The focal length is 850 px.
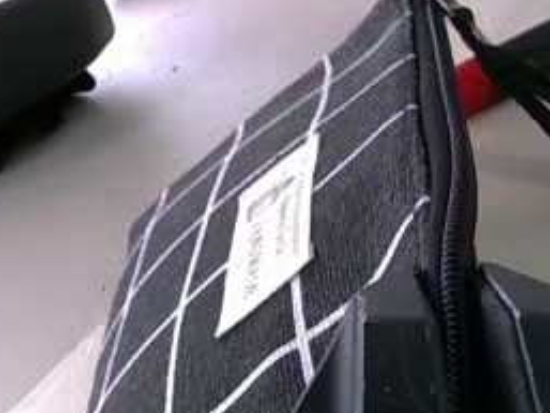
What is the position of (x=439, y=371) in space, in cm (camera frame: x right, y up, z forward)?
(1.4, -1.4, 7.2)

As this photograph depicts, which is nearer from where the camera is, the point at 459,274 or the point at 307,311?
the point at 459,274

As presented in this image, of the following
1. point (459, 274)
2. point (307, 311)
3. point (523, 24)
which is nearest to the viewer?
point (459, 274)

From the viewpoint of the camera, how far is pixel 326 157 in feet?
0.59

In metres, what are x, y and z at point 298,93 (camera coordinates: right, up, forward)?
(0.006, 0.029, 0.222)

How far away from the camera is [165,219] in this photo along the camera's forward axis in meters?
0.24

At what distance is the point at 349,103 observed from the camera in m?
0.19

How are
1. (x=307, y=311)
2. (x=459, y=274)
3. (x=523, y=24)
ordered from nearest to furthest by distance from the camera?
1. (x=459, y=274)
2. (x=307, y=311)
3. (x=523, y=24)

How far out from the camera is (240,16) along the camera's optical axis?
51.9 centimetres

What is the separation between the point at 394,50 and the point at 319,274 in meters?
0.07

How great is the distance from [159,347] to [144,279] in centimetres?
4.2

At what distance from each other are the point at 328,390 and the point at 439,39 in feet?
0.40

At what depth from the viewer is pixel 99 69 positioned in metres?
0.53

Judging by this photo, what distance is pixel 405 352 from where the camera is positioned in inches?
2.89

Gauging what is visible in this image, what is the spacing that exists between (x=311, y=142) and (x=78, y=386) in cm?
10.5

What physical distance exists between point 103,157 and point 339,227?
26.3 centimetres

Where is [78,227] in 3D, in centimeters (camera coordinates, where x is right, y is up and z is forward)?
(-7.5, -0.9, 34.1)

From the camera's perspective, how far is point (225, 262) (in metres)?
0.18

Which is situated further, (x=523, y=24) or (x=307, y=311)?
(x=523, y=24)

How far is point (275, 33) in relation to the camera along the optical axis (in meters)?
0.47

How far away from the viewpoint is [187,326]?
0.17m
